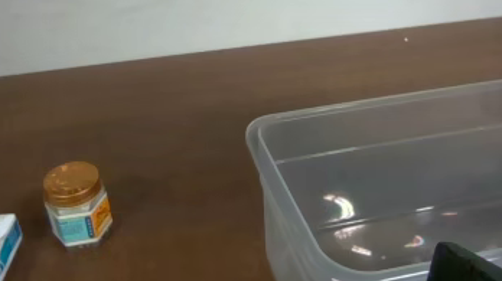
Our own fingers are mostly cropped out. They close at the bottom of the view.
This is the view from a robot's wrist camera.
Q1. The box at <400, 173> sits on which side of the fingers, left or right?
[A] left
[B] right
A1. B

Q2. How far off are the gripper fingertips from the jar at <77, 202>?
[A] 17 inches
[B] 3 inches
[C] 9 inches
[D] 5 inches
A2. C

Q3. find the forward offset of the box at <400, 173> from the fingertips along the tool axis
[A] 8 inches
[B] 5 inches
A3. A

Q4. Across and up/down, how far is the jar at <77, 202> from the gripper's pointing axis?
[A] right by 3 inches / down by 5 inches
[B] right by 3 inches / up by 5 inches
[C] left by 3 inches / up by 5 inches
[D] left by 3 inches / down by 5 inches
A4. D

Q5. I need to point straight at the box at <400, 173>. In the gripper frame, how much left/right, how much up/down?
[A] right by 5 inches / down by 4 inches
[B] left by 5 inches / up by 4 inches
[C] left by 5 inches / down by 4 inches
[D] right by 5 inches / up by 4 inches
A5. A

